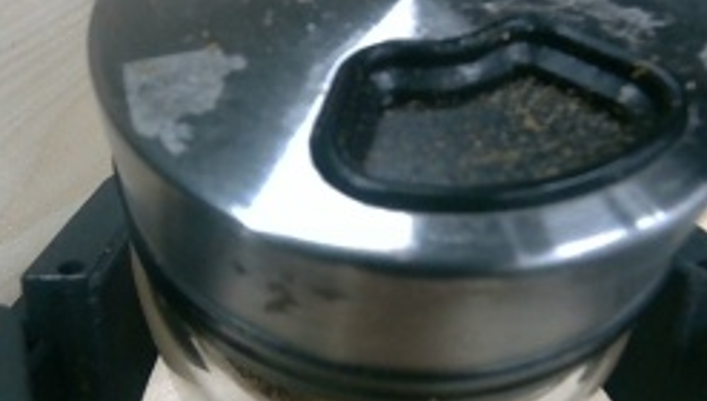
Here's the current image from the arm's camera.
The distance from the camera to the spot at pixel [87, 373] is 3 inches.
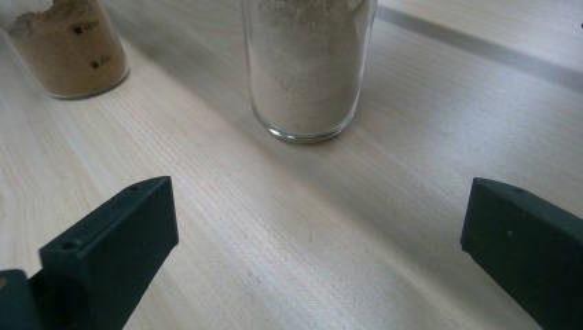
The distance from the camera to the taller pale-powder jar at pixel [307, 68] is 6 inches.
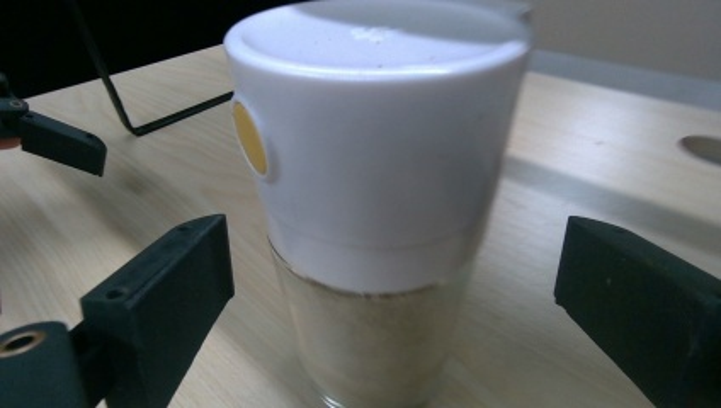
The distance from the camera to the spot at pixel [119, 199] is 8 inches.
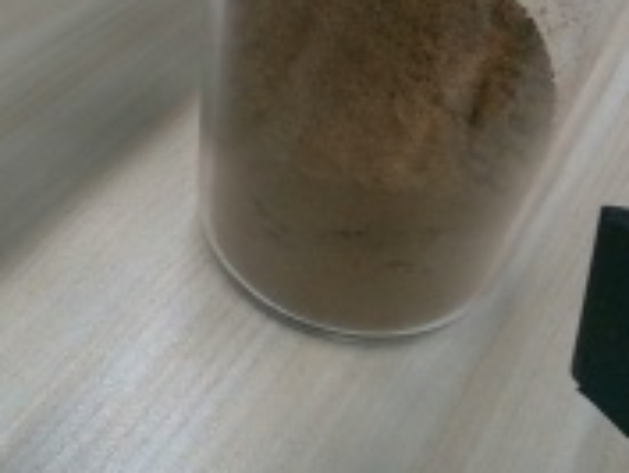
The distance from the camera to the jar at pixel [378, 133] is 5 inches.
